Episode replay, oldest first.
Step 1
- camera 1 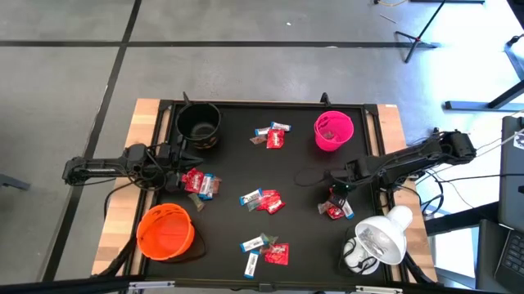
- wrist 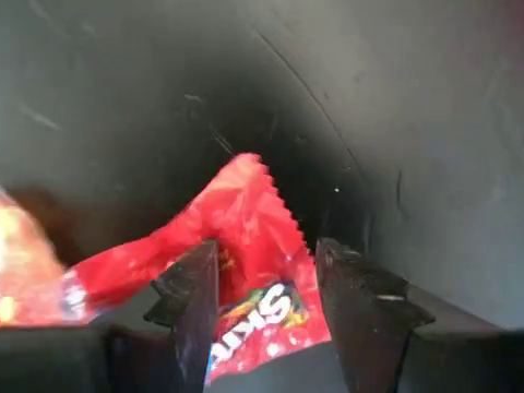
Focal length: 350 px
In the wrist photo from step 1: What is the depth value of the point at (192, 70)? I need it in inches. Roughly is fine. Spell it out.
Four inches.
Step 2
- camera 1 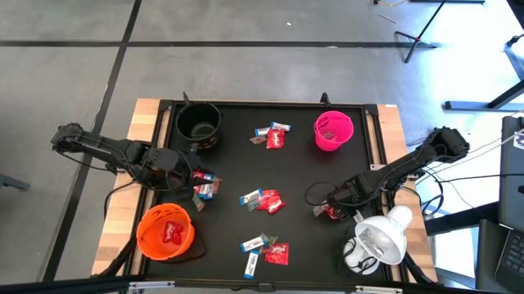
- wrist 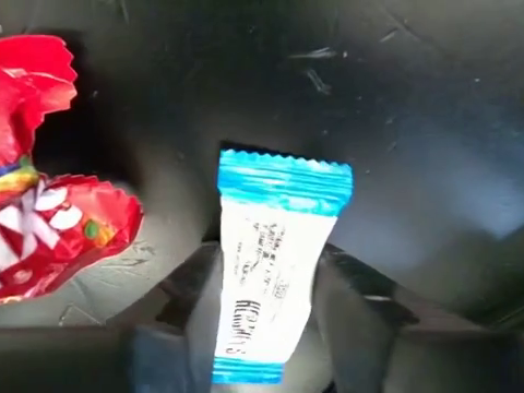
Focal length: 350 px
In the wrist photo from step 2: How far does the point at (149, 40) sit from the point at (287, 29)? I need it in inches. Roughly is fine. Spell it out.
One inch.
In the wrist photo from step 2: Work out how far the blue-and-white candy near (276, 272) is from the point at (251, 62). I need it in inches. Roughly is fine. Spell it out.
Two inches.
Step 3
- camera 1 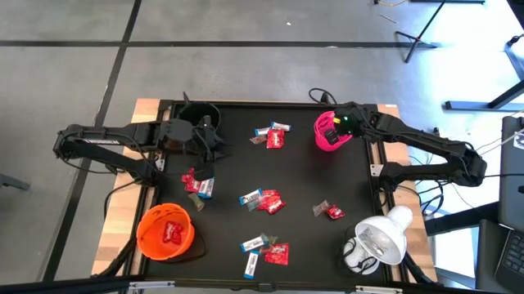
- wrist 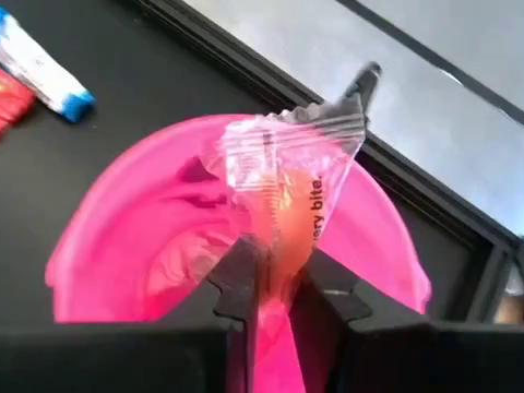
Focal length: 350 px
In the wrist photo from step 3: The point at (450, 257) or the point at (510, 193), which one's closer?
The point at (450, 257).
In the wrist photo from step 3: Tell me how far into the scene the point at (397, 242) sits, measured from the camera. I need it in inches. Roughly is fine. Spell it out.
Six inches.
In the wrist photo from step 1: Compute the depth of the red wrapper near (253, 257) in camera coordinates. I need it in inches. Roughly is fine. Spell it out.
Four inches.
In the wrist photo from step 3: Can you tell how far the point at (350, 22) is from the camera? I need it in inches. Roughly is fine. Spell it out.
Sixty-one inches.
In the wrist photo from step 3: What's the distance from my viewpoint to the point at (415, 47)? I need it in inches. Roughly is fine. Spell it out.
Sixty-three inches.
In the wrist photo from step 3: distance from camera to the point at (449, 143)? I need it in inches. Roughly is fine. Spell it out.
Fifty-seven inches.
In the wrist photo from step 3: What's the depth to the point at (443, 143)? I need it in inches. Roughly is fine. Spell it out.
Fifty-seven inches.
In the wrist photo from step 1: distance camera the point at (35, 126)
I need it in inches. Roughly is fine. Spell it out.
Four inches.
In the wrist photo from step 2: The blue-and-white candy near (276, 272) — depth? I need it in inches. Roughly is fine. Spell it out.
Four inches.
